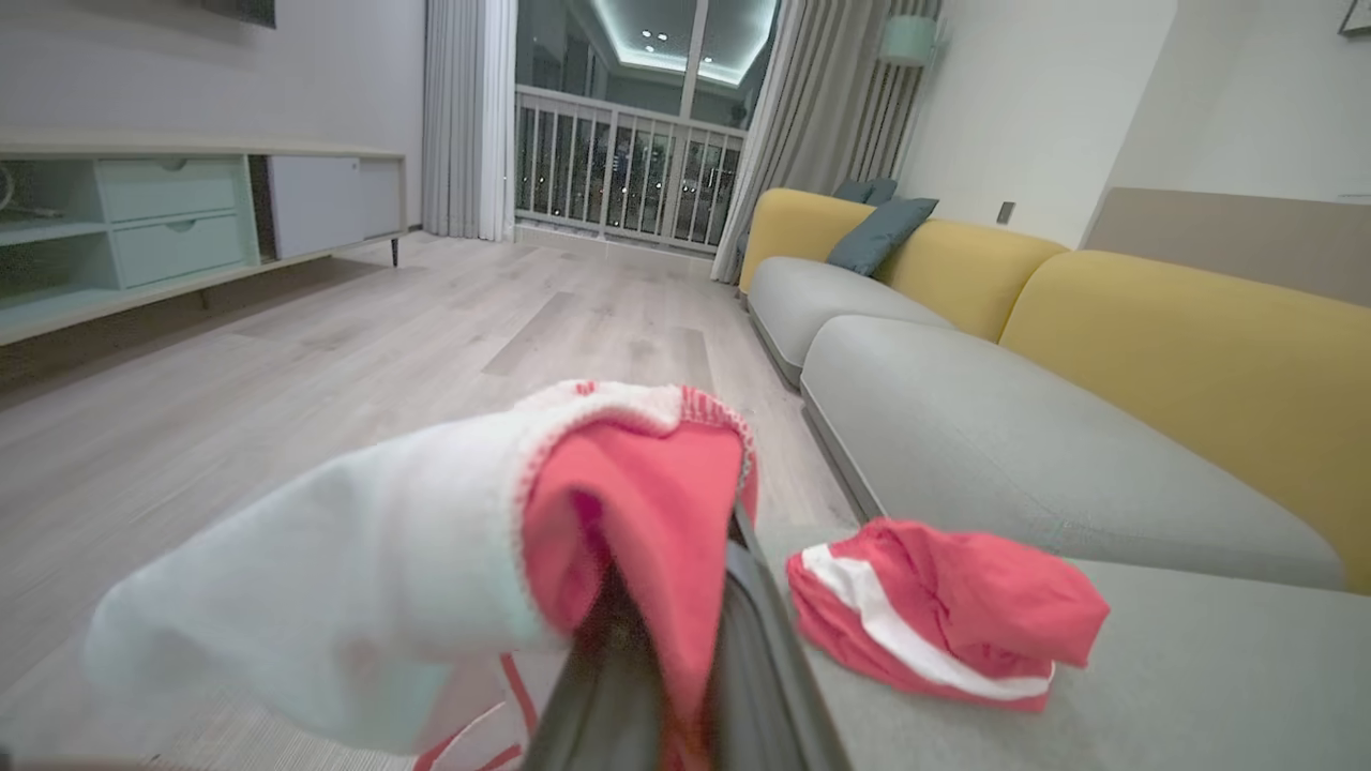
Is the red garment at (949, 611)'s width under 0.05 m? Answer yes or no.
No.
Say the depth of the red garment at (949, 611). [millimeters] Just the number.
344
